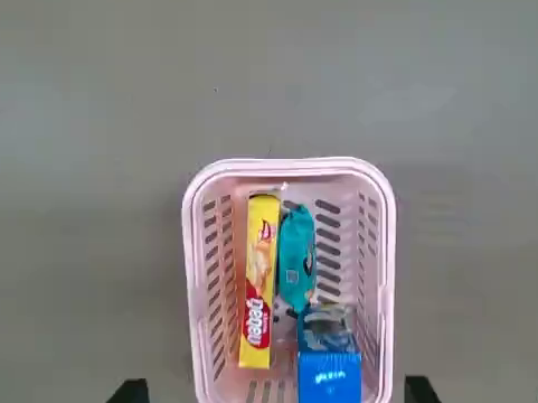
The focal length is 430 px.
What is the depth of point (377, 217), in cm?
41.5
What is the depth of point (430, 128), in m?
0.530
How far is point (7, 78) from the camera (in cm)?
52.8
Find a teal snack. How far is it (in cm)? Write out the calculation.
Location: (296, 234)
Edge pixels: (296, 207), (296, 312)
Size in the image = 312 - 207 = 105 px
Actual size ≈ 12.8 cm
Depth = focal length × actual size / size in the image = 430 × 12.8 / 105 = 52.4 cm
